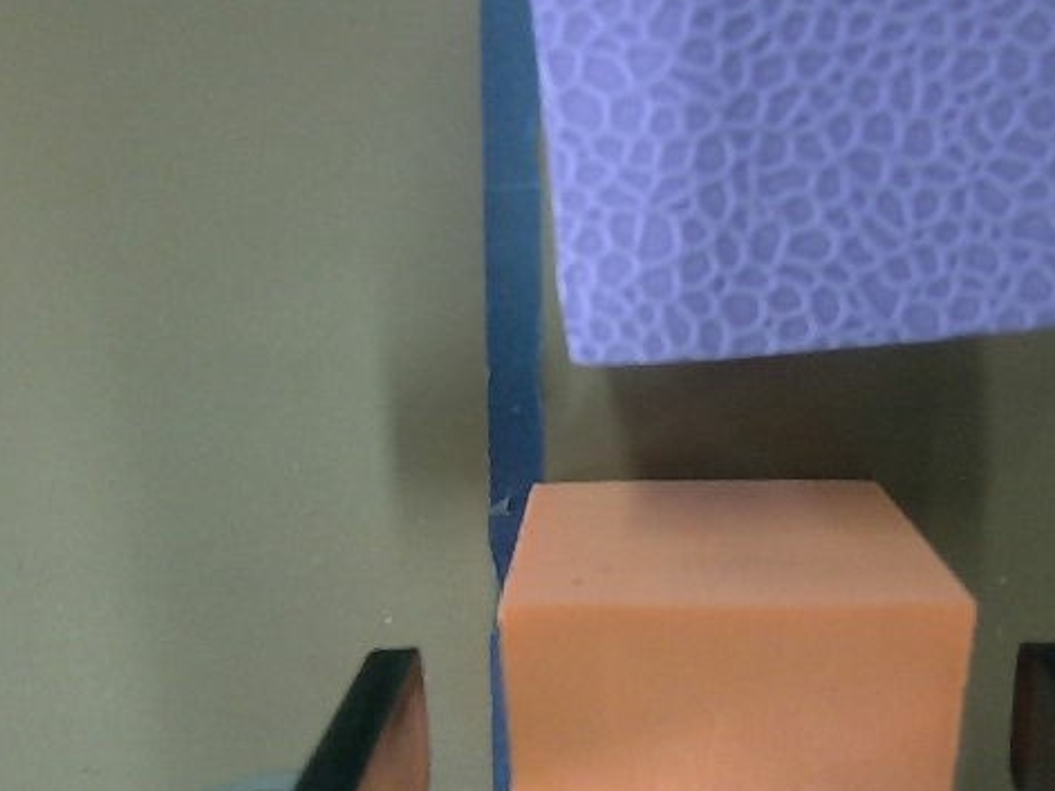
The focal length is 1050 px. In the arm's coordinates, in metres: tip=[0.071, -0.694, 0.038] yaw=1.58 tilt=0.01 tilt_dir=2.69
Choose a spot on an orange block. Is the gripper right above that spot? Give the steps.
Orange block: pixel (726, 673)
Where the gripper would land: (719, 676)
Offset right in the picture ≈ -0.001 m
Offset up in the picture ≈ 0.011 m
Picture right, in the arm's axes = (cos(yaw), sin(yaw)) = (cos(1.58), sin(1.58)) = (-0.009, 1.000)
Picture up, in the arm's axes = (-sin(yaw), cos(yaw)) = (-1.000, -0.009)
Move = offset right × picture right + offset up × picture up = -0.001 × (-0.009, 1.000) + 0.011 × (-1.000, -0.009) = (-0.011, -0.001) m
Target = tip + move = (0.071, -0.694) + (-0.011, -0.001) = (0.060, -0.695) m
Length of the move = √((-0.011)² + (-0.001)²) = 0.011 m
Lined up (within 0.02 m)? 0.011 < 0.02, so yes
